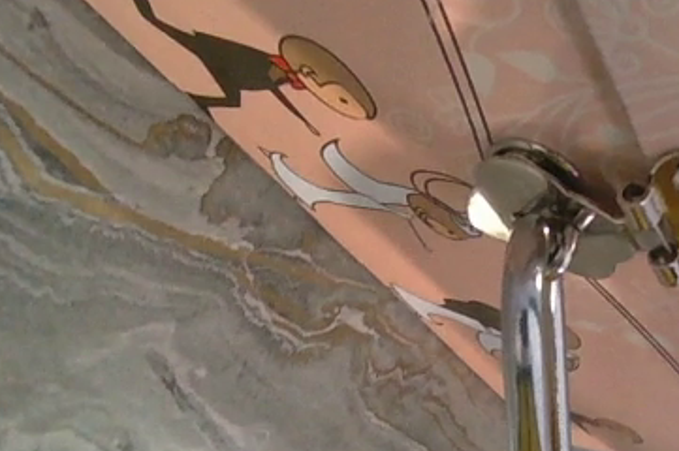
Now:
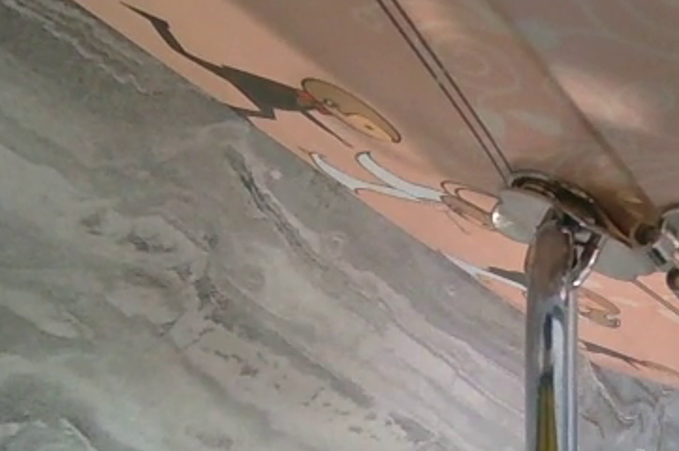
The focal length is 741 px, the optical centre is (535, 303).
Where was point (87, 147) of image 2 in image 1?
out of view
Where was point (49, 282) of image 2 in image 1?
out of view
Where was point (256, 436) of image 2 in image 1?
out of view
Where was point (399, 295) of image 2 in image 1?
out of view
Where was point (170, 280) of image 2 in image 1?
out of view
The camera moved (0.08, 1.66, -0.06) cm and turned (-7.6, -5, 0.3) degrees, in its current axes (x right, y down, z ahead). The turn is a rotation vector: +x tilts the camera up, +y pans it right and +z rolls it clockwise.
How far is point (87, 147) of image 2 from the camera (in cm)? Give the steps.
Same point in image 1: out of view, so can't triangulate
Estimated depth: about 9.6 cm
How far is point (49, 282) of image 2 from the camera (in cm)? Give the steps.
Same point in image 1: out of view, so can't triangulate
Estimated depth: about 9.6 cm
